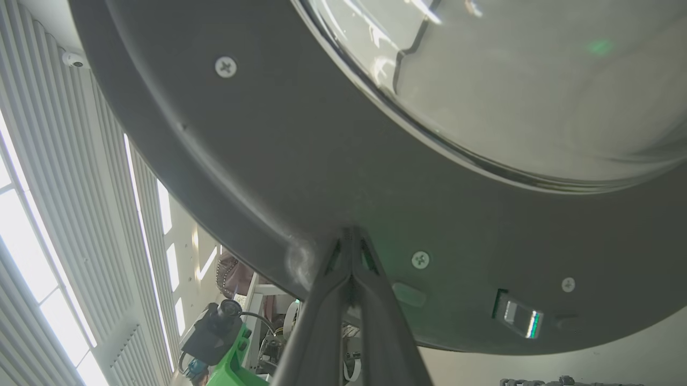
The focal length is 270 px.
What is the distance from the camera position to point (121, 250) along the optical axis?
2.780 m

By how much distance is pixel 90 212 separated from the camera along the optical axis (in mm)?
2338

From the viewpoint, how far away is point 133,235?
2919mm
